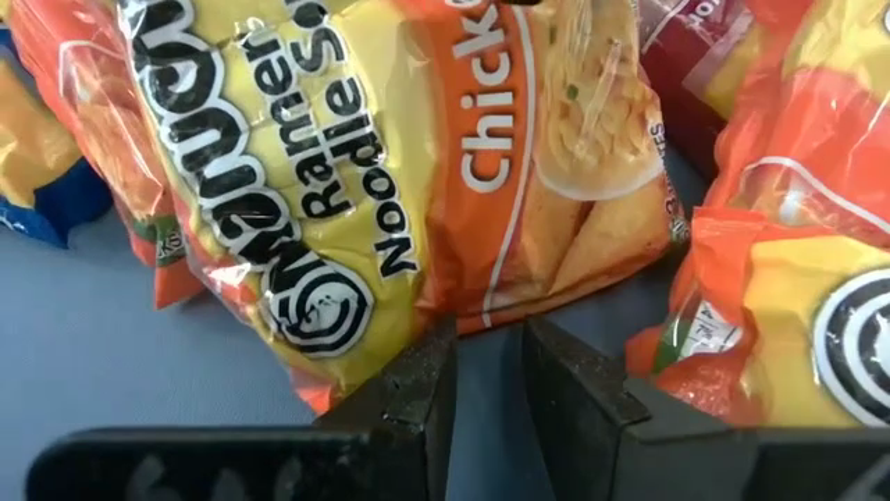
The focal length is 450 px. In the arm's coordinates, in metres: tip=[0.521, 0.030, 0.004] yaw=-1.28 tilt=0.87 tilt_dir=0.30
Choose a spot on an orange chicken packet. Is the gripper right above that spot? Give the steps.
Orange chicken packet: pixel (459, 181)
Where the gripper would land: (490, 333)
Offset right in the image ≈ -0.008 m
Offset up in the image ≈ 0.022 m
Image right, in the arm's axes = (cos(yaw), sin(yaw)) = (cos(-1.28), sin(-1.28)) = (0.287, -0.958)
Image up, in the arm's axes = (-sin(yaw), cos(yaw)) = (0.958, 0.287)
Move = offset right * image right + offset up * image up = -0.008 * (0.287, -0.958) + 0.022 * (0.958, 0.287) = (0.019, 0.014) m
Goal = tip + move = (0.521, 0.030) + (0.019, 0.014) = (0.540, 0.044) m
Length of the move = sqrt(0.019^2 + 0.014^2) = 0.024 m
Lined up (within 0.02 m)? 0.024 >= 0.02, so no
